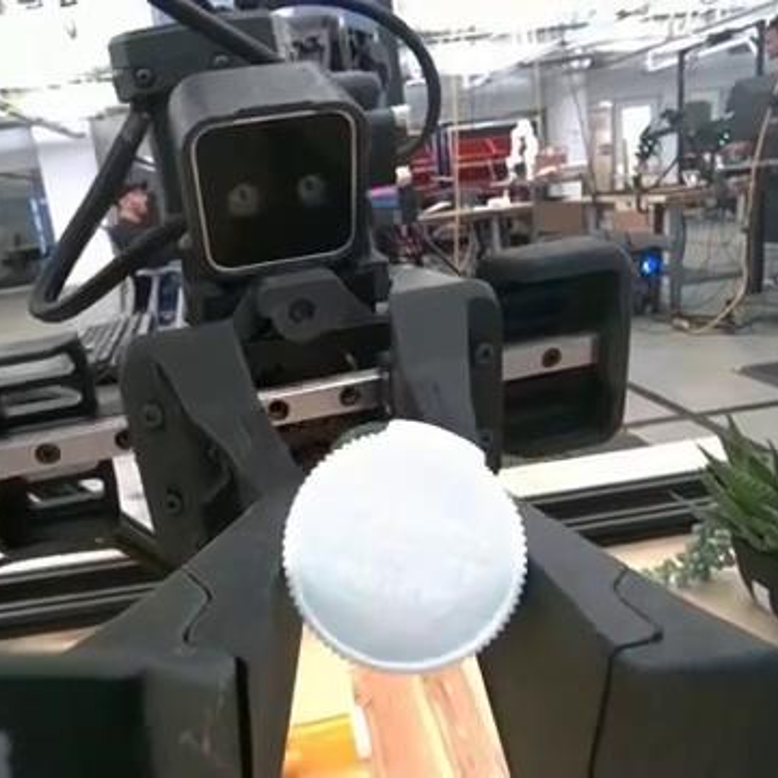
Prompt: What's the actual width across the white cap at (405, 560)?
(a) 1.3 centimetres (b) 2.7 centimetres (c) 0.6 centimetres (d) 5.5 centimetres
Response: (b)

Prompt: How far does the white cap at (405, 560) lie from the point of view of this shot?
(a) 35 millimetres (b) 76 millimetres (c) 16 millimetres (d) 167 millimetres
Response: (b)

